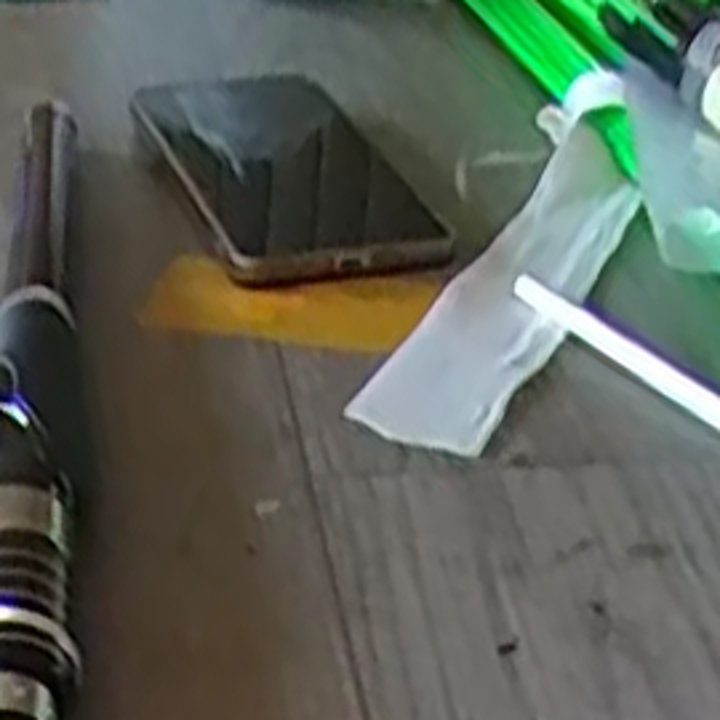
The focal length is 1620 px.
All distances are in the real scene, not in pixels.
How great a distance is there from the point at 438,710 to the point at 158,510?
9.7cm

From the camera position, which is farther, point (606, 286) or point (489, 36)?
point (489, 36)

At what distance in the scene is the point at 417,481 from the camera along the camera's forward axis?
0.416 m

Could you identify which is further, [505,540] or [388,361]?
[388,361]

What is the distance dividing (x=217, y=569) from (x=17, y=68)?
379 millimetres

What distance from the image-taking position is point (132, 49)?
2.446ft

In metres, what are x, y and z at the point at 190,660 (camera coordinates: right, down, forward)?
(-0.037, 0.065, 0.349)

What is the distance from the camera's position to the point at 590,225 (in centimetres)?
55.1

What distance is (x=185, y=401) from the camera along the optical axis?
447 mm

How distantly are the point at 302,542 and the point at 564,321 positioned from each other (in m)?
0.133

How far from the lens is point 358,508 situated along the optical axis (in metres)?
0.403

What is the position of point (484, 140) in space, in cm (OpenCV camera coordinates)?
(4.8, -8.5, 64.8)

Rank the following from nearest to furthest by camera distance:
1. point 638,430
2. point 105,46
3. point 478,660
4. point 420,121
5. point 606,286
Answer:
point 478,660 < point 638,430 < point 606,286 < point 420,121 < point 105,46

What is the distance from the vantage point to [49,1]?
785mm

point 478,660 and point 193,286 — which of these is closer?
point 478,660

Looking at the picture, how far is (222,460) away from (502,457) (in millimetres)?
74

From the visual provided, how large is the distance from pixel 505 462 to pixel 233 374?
0.281ft

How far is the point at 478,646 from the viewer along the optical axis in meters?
0.354

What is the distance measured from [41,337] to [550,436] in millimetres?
139

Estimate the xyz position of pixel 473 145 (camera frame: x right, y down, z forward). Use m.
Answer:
(0.044, -0.083, 0.647)

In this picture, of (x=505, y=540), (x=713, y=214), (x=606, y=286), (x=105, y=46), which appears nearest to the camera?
(x=505, y=540)

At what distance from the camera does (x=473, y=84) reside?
712 millimetres

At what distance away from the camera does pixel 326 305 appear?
49.7 cm
